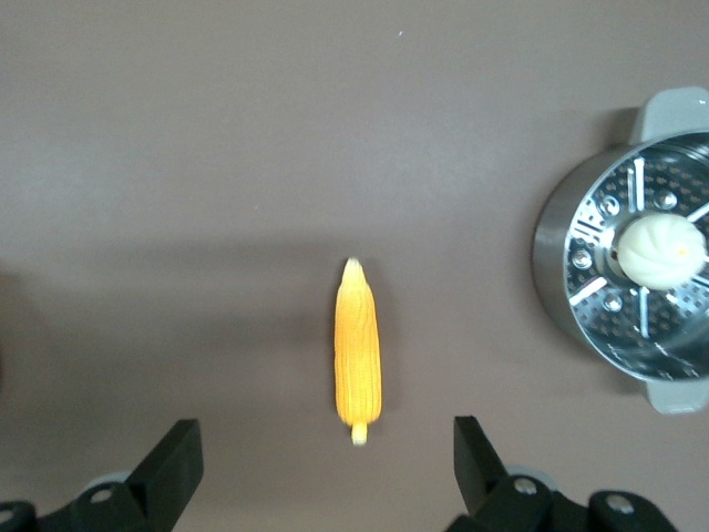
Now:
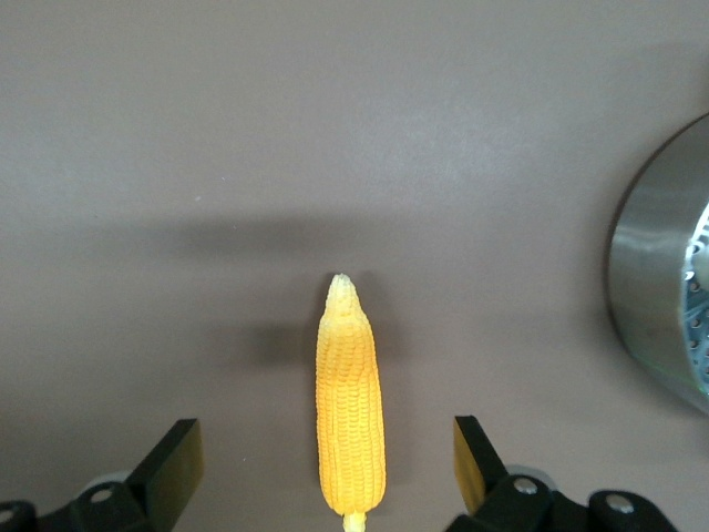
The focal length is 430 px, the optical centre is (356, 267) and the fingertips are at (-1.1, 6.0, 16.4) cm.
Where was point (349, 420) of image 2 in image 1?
[357, 356]
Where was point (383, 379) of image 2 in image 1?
[380, 331]
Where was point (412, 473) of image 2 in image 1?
[400, 403]
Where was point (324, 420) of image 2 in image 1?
[339, 357]
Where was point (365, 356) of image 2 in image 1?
[368, 313]
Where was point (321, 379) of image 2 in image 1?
[338, 329]
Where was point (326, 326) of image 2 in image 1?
[342, 293]
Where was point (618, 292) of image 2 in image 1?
[537, 272]
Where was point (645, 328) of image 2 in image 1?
[550, 297]
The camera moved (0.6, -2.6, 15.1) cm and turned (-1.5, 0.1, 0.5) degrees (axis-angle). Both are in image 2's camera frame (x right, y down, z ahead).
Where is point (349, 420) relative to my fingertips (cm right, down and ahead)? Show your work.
In image 1: (357, 356)
Lens distortion: small
With the camera's turn undone = (357, 356) rotated by (1.5, -0.1, -0.5) degrees = (357, 344)
Parallax in y = 344 − 420 = -76 px
Pixels from centre = 344 − 267 = 77 px
Depth = (focal length × move down − pixels from centre × move ahead) / parallax = (430 × (-2.6) − 77 × 15.1) / (-76) = (-1118 − 1162.7) / (-76) = -2280.7 / (-76) = 30.0 cm
Right of the camera = (x − centre x) × depth / focal length = (349 − 356) × 30.0 / 430 = -0.5 cm
Down from the camera = (y − centre y) × depth / focal length = (420 − 267) × 30.0 / 430 = 10.7 cm
From the fingertips = (right, down, depth) − fingertips = (-0.5, 10.7, 30.0) − (-1.1, 6.0, 16.4) = (0.6, 4.7, 13.6) cm
Between the fingers? no
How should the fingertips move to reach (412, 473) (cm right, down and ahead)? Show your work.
In image 1: (400, 403)
Lens distortion: small
With the camera's turn undone = (400, 403) rotated by (1.5, -0.1, -0.5) degrees = (400, 390)
Parallax in y = 390 − 473 = -83 px
Pixels from centre = 390 − 267 = 123 px
Depth = (focal length × move down − pixels from centre × move ahead) / parallax = (430 × (-2.6) − 123 × 15.1) / (-83) = (-1118 − 1857.3) / (-83) = -2975.3 / (-83) = 35.8 cm
Right of the camera = (x − centre x) × depth / focal length = (412 − 356) × 35.8 / 430 = 4.7 cm
Down from the camera = (y − centre y) × depth / focal length = (473 − 267) × 35.8 / 430 = 17.2 cm
From the fingertips = (right, down, depth) − fingertips = (4.7, 17.2, 35.8) − (-1.1, 6.0, 16.4) = (5.8, 11.2, 19.4) cm
Between the fingers? no
